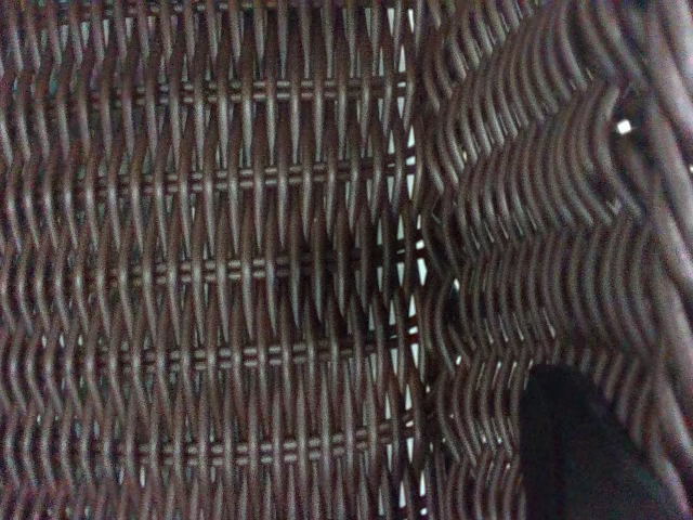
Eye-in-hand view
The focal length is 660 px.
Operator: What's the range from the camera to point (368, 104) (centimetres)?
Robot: 20.0
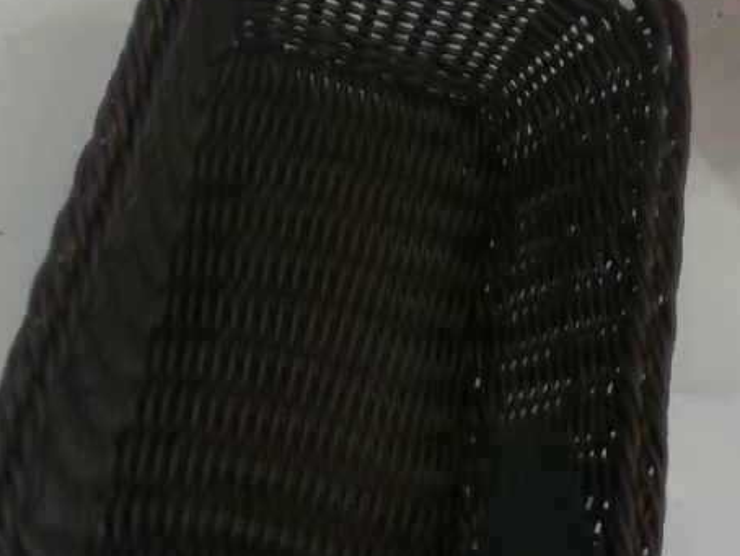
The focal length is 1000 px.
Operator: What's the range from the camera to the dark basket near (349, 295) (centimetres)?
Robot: 41.1
